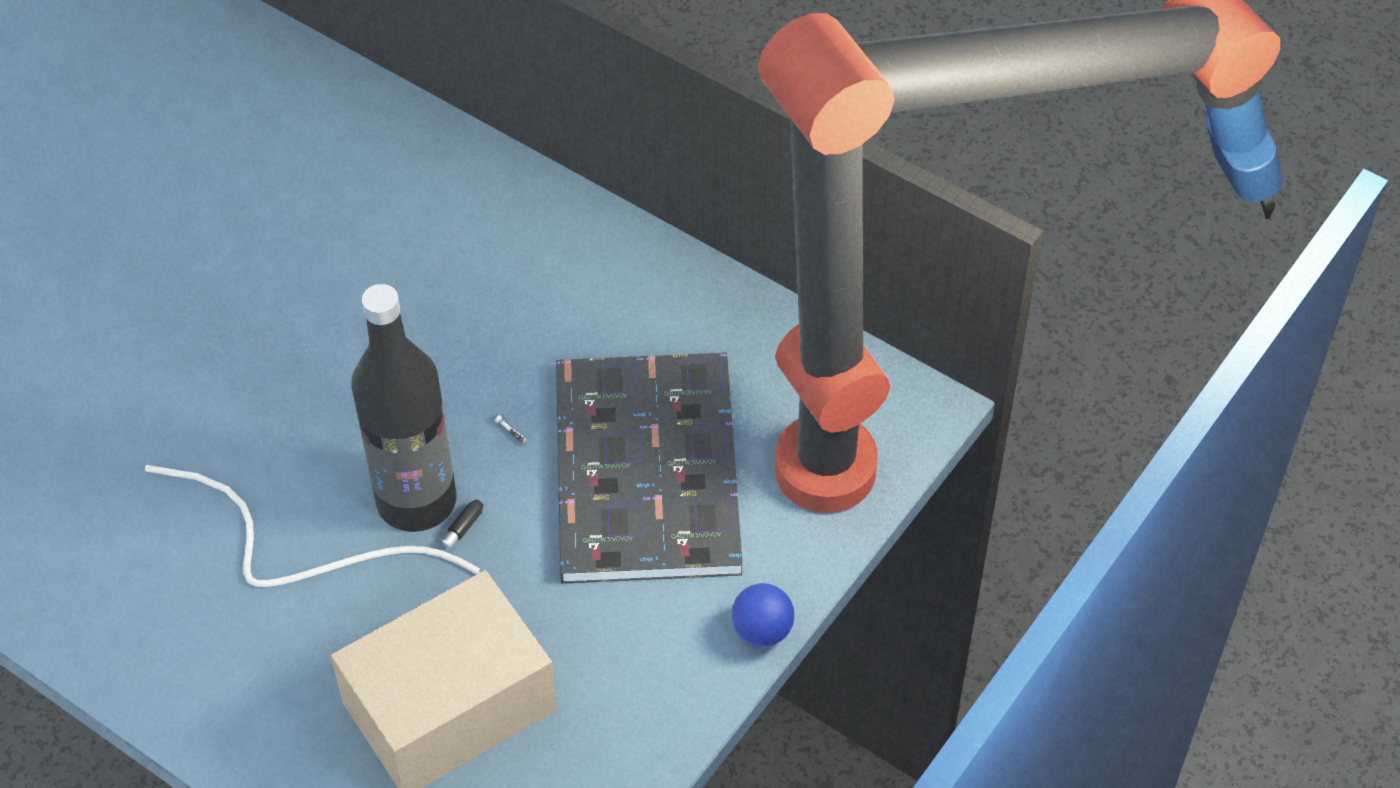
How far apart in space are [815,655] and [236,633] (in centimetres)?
94.2

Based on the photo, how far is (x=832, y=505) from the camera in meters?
2.191

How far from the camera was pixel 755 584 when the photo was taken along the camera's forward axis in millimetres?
2105

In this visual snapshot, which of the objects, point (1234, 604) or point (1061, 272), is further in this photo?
point (1061, 272)

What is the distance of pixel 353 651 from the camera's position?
2020mm

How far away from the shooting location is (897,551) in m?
2.589

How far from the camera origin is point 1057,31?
190.3cm

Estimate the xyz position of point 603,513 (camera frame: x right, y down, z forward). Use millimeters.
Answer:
(-89, 110, 2184)

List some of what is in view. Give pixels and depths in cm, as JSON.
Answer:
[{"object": "book", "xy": [646, 469], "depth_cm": 221.3}, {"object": "bottle", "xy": [402, 421], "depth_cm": 205.3}]

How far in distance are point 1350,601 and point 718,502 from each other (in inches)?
49.17

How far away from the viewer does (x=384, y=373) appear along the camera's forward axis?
2023 millimetres

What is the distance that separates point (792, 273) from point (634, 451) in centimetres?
25.8

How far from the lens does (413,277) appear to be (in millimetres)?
2373

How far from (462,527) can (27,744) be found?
1071 mm

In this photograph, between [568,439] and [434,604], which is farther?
[568,439]

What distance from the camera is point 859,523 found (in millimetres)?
2198

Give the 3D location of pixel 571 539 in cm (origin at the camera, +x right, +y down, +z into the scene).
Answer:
(-11.8, 13.3, 216.7)
